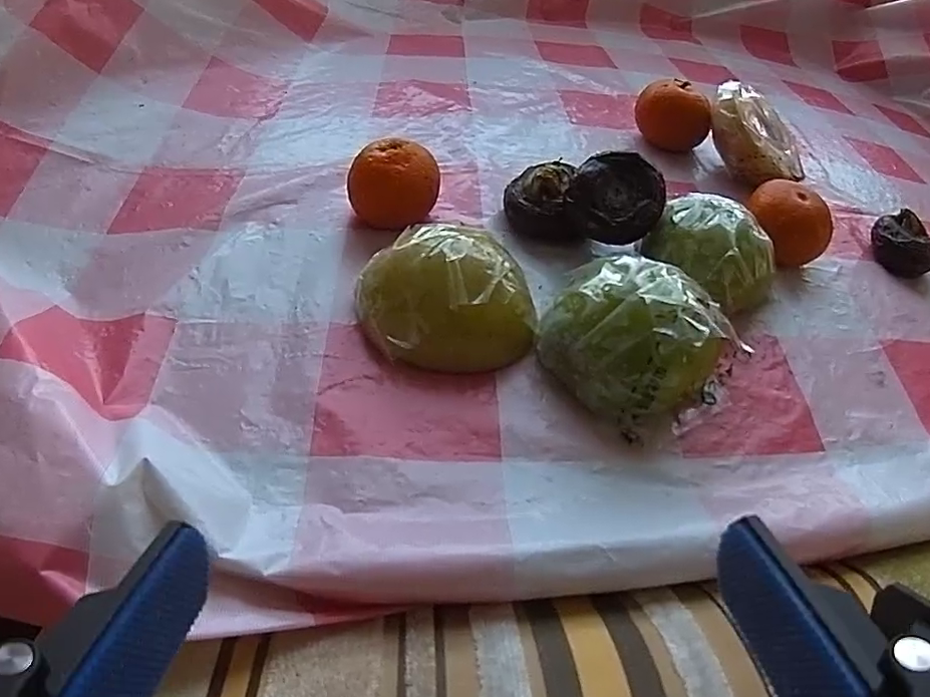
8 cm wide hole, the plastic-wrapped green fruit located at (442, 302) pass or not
Yes

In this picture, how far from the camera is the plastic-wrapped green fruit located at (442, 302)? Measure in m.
0.192 m

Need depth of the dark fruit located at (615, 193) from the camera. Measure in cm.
22.6 cm

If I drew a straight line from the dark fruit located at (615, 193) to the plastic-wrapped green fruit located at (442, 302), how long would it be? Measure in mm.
86 mm

